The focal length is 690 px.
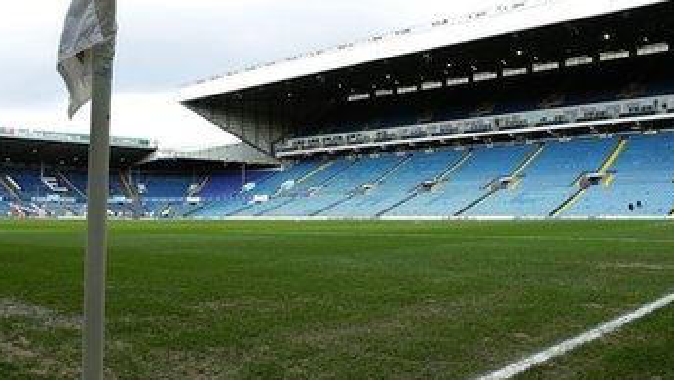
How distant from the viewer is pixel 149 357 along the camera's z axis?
5726 mm

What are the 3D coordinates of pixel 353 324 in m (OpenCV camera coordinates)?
(0.17, 1.40, 7.25)

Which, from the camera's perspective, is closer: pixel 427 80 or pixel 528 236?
pixel 528 236

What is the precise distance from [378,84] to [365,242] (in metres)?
46.4

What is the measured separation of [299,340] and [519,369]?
2.06 m

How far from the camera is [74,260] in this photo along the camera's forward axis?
14.9m

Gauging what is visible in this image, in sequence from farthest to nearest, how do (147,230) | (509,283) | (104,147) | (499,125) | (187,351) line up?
(499,125) > (147,230) > (509,283) > (187,351) > (104,147)

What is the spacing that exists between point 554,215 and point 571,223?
8.92 metres

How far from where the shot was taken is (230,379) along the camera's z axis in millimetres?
5086

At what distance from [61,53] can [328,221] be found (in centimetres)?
4136

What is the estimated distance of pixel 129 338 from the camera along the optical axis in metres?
6.48

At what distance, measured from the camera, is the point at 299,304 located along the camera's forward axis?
8571 millimetres

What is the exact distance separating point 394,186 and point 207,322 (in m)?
48.6

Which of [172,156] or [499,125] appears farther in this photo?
[172,156]

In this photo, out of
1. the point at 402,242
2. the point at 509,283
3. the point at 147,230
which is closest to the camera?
the point at 509,283

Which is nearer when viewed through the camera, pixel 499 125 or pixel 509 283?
pixel 509 283

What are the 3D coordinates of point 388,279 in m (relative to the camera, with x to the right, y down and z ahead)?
(0.83, 1.44, 11.25)

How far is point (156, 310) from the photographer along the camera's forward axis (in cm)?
812

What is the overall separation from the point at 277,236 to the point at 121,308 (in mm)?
16603

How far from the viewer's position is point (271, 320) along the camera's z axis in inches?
294

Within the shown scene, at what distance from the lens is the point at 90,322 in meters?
2.43

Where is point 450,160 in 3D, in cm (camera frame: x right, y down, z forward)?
(948, -248, 5738)

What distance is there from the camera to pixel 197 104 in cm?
6954
